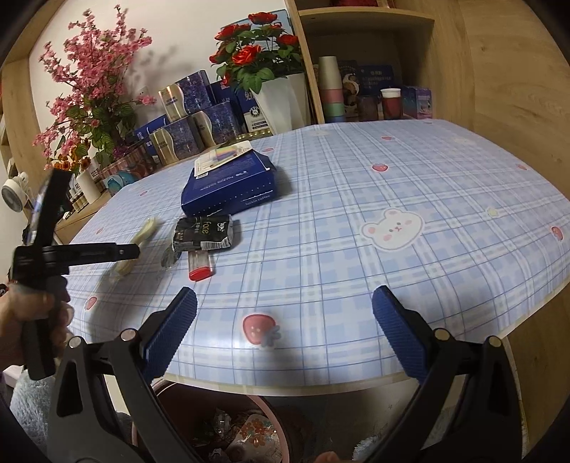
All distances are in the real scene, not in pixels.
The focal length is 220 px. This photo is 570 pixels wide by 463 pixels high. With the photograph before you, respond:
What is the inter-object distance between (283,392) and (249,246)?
0.143m

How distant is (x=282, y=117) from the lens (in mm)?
578

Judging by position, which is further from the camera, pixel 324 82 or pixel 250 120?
pixel 250 120

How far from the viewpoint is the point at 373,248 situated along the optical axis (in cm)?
18.1

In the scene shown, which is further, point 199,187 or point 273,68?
point 273,68

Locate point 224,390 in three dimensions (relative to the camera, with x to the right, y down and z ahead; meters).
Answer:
(-0.047, 0.124, 0.129)

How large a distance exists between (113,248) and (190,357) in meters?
0.133

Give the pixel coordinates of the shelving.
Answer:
(499, 71)

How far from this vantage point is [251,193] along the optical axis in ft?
0.865

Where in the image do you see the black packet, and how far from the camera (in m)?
[205, 233], 0.222 m

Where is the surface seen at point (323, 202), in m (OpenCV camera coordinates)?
(0.044, -0.031, 0.256)

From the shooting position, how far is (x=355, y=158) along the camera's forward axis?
340mm

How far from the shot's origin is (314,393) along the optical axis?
11.6 cm

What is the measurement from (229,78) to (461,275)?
753 millimetres

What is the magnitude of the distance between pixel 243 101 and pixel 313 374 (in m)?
0.896

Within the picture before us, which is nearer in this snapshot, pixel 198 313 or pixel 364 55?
pixel 198 313

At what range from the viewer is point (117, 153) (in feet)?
2.794

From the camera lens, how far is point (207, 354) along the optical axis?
139 millimetres

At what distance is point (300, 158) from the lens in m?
0.388
